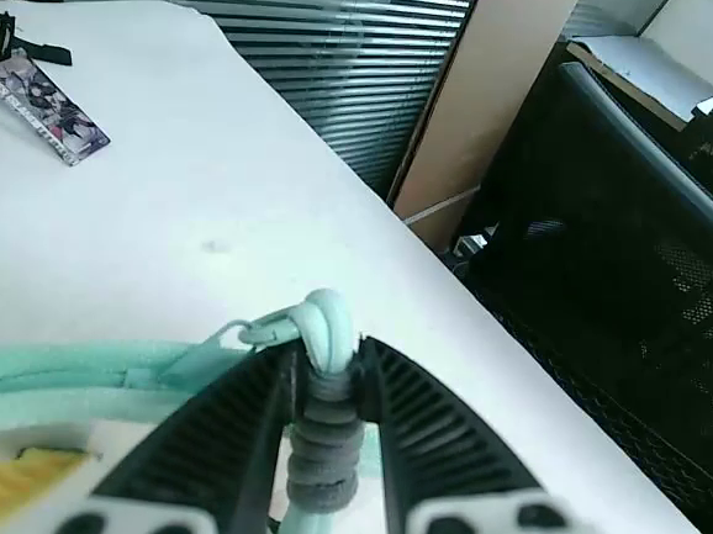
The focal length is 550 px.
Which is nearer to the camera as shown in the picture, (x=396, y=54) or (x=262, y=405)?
(x=262, y=405)

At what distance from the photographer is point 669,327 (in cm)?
53.1

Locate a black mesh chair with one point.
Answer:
(616, 248)

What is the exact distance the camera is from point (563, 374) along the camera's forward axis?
0.64 metres

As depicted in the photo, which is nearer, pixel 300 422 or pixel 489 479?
pixel 489 479

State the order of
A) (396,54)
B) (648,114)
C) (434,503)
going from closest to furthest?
(434,503)
(396,54)
(648,114)

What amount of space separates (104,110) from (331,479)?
1.553ft

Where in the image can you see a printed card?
(42, 105)

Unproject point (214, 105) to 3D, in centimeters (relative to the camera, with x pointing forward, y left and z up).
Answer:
(58.0, 14.9, 16.9)

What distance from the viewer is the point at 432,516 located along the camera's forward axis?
0.08m

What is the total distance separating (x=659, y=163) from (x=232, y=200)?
35.5cm

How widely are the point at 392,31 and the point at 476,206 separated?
0.70 m

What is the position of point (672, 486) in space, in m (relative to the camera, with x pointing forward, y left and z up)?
(0.602, -0.341, -0.236)

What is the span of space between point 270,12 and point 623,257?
0.59m

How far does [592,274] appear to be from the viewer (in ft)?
1.90

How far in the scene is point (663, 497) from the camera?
452 millimetres

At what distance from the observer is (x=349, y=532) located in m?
0.33

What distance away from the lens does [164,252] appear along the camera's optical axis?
424 mm

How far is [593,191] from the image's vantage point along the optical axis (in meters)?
0.52
